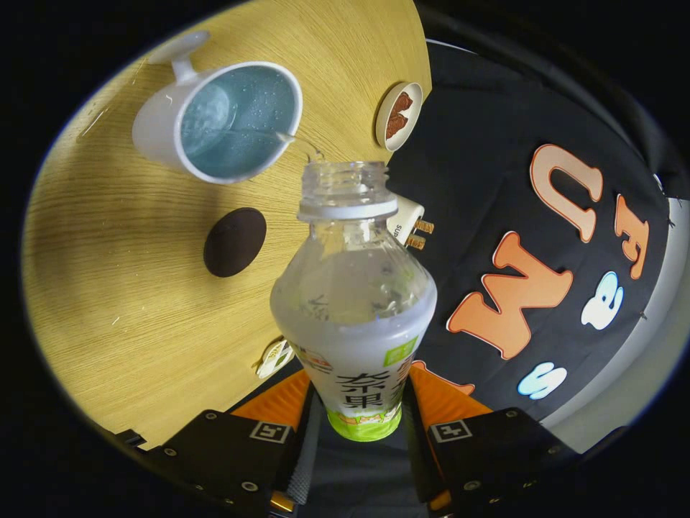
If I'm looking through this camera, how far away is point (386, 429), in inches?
4.9 inches
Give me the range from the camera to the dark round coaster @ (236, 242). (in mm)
297 millimeters
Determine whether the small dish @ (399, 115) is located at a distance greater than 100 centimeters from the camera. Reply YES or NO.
NO
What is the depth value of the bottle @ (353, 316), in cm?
6.7 centimeters
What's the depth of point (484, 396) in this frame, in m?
0.566 meters
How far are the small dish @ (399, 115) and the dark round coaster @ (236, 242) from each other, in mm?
426 millimeters
